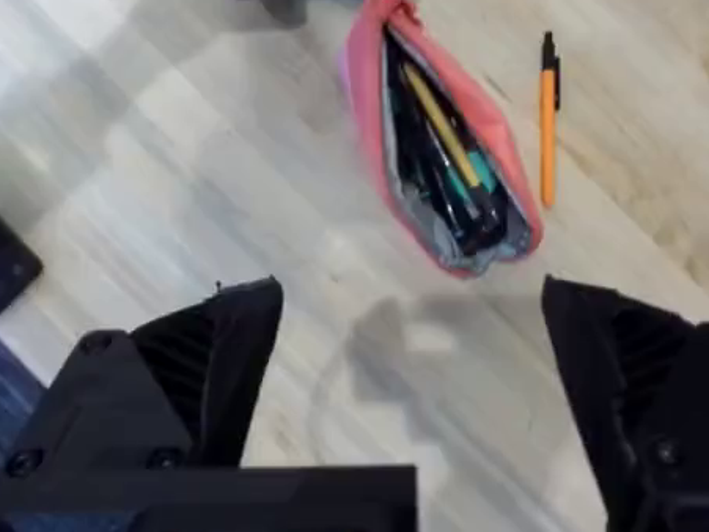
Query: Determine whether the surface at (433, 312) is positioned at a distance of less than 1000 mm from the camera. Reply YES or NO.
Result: YES
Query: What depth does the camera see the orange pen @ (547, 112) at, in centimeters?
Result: The orange pen @ (547, 112) sits about 45.6 cm away.
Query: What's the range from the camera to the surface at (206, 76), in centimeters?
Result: 49.9 cm, roughly.
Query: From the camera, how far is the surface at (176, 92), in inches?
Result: The depth is 19.8 in.
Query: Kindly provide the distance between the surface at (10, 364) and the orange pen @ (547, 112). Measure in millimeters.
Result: Approximately 1478 mm.
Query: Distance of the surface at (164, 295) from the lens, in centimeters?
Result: 50.2 cm or so.
